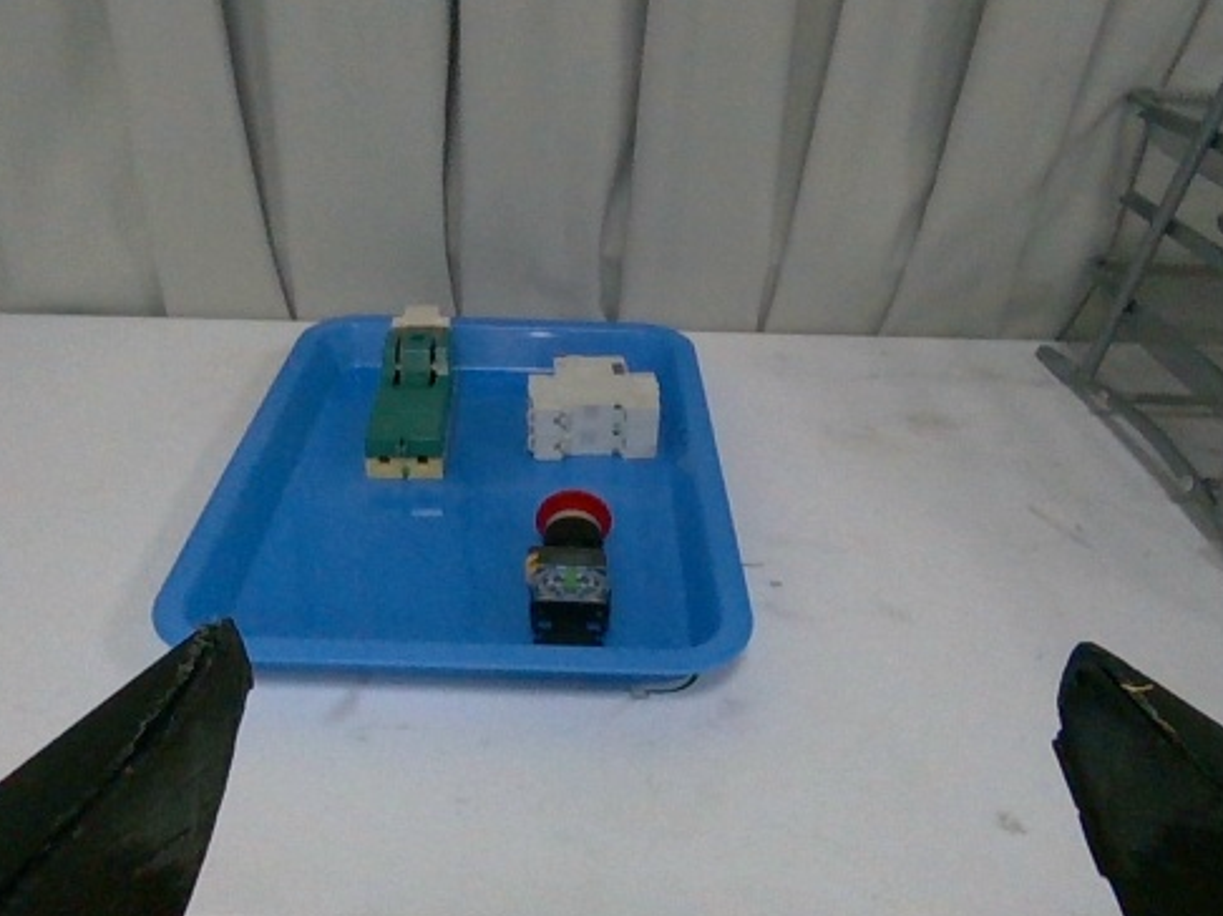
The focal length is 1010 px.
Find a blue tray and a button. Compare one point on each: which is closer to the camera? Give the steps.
Blue tray: at (305, 534), depth ≈ 52.6 cm
Button: at (569, 562), depth ≈ 46.0 cm
Compare the depths: 46.0 < 52.6
Answer: button
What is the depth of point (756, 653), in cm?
46.0
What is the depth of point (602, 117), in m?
0.633
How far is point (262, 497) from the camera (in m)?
0.528
